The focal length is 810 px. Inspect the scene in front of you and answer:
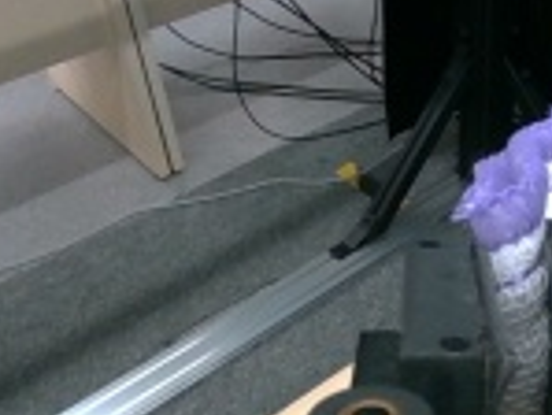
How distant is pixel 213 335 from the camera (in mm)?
1357

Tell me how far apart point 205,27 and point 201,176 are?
60.7 cm

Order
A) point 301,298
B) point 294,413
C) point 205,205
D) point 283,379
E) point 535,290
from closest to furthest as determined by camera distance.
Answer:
point 535,290, point 294,413, point 283,379, point 301,298, point 205,205

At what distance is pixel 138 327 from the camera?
1413 millimetres

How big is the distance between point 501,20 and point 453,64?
119mm

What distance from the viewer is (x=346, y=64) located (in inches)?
78.87

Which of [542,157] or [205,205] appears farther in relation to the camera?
[205,205]

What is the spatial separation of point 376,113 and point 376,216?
428mm

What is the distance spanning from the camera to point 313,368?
4.230ft

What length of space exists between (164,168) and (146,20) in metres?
0.312

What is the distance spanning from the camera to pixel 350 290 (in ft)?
4.638

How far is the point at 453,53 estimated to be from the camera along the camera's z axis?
4.600 ft

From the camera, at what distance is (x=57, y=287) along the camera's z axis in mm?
1512

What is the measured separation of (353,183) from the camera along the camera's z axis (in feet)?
5.367

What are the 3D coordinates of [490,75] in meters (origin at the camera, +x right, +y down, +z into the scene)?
(0.384, -0.236, 1.400)

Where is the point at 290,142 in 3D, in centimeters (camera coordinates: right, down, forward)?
(4.1, -14.0, 177.8)

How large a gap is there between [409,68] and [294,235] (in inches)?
14.87

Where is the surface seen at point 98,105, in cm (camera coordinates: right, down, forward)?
(-36.9, -22.0, 186.6)

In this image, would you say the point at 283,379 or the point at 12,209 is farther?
the point at 12,209

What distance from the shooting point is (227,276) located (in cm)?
147.9

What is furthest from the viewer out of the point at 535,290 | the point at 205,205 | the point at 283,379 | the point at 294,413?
the point at 205,205

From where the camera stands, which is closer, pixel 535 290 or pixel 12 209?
pixel 535 290

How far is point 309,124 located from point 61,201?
0.533 metres
